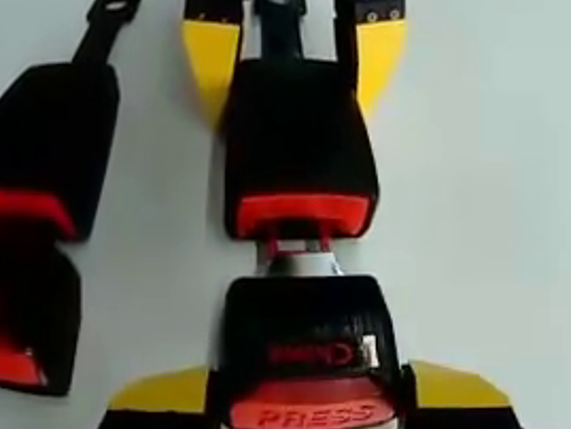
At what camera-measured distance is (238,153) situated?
0.471 ft

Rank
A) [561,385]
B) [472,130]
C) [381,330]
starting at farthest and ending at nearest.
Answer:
[472,130]
[561,385]
[381,330]

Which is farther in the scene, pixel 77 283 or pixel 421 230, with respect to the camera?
pixel 421 230

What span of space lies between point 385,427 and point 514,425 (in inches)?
2.46

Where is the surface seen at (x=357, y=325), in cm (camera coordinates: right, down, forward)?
(1.9, 3.0, 11.7)

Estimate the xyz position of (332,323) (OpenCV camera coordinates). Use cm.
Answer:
(1.2, 2.9, 11.8)

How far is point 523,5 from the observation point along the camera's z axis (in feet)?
0.838

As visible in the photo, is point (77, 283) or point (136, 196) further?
point (136, 196)

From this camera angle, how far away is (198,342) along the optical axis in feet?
0.457

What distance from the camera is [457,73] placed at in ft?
0.700

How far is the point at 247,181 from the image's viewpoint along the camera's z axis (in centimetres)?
13.7

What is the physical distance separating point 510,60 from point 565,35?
0.073 meters

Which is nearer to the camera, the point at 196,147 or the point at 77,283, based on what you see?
the point at 77,283

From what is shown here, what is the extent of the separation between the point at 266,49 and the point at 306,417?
15.3cm

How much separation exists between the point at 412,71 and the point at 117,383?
18.9 centimetres

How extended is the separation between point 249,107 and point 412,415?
4.38 inches

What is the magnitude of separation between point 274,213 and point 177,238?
3.9cm

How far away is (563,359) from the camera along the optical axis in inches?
5.64

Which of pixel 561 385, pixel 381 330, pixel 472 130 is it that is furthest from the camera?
pixel 472 130

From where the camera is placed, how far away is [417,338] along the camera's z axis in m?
0.146

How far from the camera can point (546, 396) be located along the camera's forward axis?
136mm

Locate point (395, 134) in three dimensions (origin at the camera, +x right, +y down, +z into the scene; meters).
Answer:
(0.048, -0.034, 0.189)

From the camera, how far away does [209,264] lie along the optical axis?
15.3 cm
